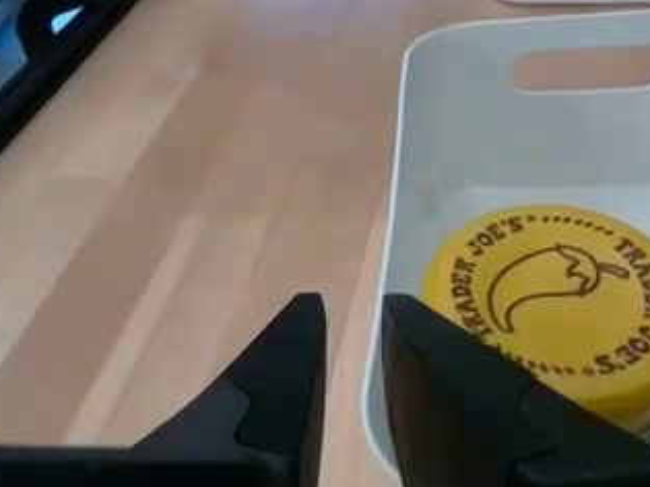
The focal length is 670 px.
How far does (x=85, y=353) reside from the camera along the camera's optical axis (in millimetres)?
277

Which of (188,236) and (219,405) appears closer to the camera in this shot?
(219,405)

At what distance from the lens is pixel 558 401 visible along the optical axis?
7.2cm

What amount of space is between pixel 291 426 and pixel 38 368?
242mm

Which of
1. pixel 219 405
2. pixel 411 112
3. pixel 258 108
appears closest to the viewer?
pixel 219 405

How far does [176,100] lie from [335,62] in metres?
0.103

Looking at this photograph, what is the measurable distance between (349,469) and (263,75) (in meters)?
0.271

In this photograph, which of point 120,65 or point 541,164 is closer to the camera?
point 541,164

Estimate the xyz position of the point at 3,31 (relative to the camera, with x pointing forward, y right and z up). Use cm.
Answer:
(254.7, -129.6, 85.1)

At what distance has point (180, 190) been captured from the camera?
0.348m

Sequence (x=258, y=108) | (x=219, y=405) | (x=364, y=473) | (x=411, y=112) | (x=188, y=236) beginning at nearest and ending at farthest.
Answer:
(x=219, y=405), (x=364, y=473), (x=411, y=112), (x=188, y=236), (x=258, y=108)

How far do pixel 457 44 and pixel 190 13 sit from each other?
303 mm

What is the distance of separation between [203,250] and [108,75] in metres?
0.206

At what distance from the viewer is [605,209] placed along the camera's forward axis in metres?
0.294

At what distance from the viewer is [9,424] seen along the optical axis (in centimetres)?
25.6

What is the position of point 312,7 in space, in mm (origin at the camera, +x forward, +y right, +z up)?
(480, -10, 173)

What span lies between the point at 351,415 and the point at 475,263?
0.123m

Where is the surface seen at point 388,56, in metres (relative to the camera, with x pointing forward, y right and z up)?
(0.417, 0.039, 0.117)

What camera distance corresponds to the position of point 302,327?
0.091m

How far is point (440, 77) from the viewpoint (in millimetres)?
272

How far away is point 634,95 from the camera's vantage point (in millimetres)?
272

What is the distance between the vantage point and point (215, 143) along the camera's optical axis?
0.375 meters
